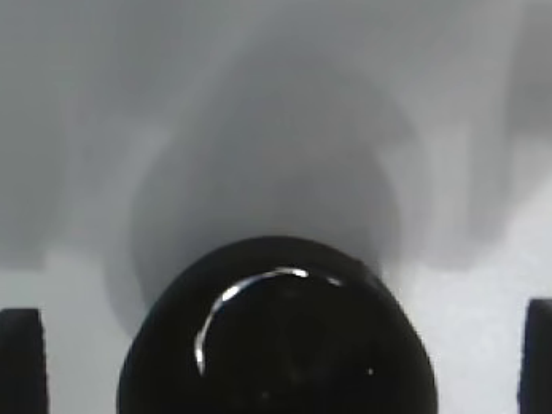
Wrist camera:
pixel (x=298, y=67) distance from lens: 5.5 inches
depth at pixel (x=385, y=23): 5.4 inches
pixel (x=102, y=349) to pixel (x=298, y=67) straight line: 2.5 inches
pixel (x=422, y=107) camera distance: 5.6 inches
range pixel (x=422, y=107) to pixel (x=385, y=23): 0.6 inches
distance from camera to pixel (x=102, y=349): 5.9 inches
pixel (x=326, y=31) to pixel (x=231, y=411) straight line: 2.7 inches
